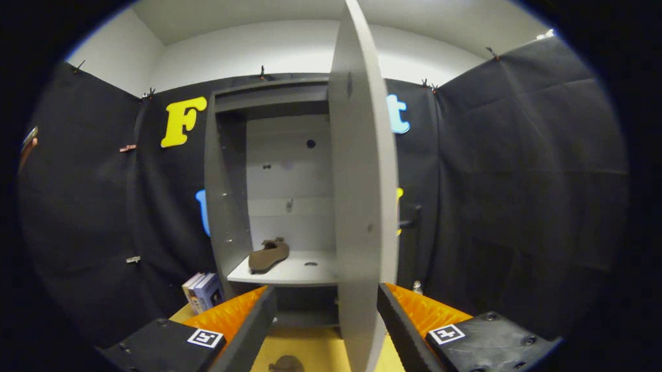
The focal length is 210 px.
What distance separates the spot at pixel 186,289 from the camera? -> 20.1 inches.
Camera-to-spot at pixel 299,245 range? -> 29.9 inches.
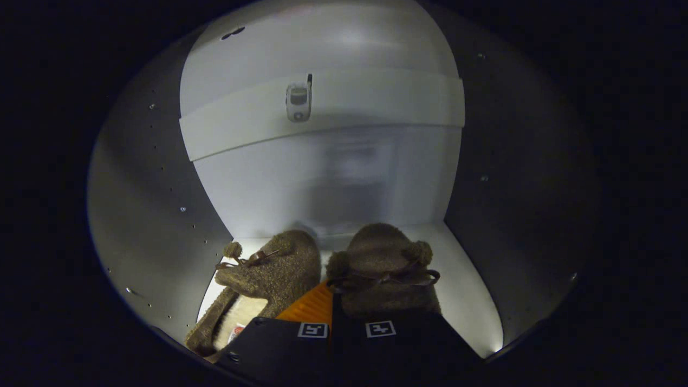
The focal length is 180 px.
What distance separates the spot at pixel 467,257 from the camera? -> 6.4 inches.
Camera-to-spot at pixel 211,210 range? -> 8.2 inches.
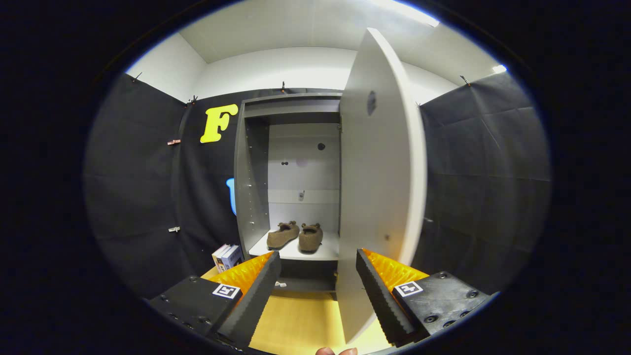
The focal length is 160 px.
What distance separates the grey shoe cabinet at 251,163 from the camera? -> 23.6 inches.
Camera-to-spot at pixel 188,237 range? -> 29.9 inches.
